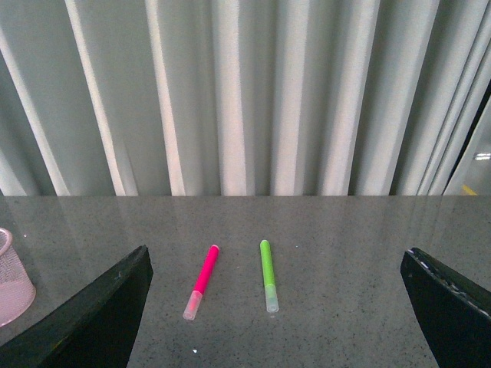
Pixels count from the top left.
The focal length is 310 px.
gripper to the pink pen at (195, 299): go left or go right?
Left, that's it.
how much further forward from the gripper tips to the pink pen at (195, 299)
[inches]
I'd say 8.0 inches.
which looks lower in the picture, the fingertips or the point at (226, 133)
In the picture, the fingertips appear lower than the point at (226, 133).
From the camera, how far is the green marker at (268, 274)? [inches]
17.7 inches or so.
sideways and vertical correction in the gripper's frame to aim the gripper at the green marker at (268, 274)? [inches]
The gripper should go 1.0 inches right and 10.4 inches down.
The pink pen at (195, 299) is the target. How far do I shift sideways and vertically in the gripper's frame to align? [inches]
To center the pink pen at (195, 299) on the tool axis, the gripper moves 3.0 inches left and 10.5 inches down.
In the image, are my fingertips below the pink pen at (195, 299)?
No.
